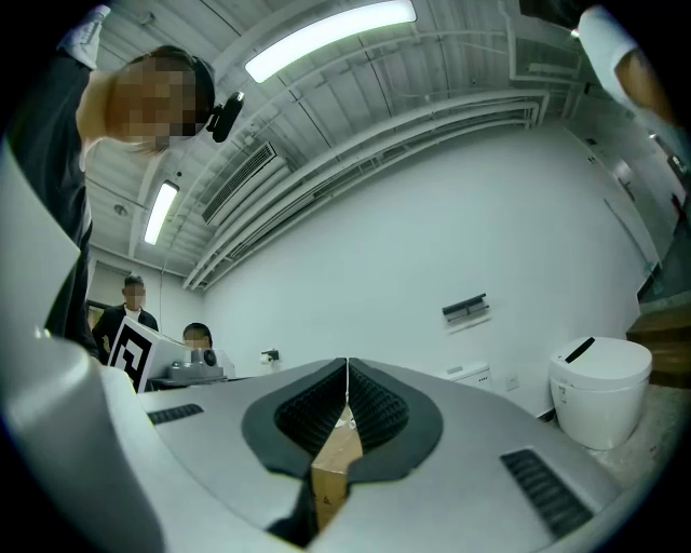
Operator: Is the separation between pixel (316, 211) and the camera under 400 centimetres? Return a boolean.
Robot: true
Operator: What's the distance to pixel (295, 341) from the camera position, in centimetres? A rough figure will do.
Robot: 147 centimetres, roughly.
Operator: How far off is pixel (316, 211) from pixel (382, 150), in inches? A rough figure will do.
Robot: approx 39 inches
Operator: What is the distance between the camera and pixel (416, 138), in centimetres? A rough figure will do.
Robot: Close to 129 centimetres.
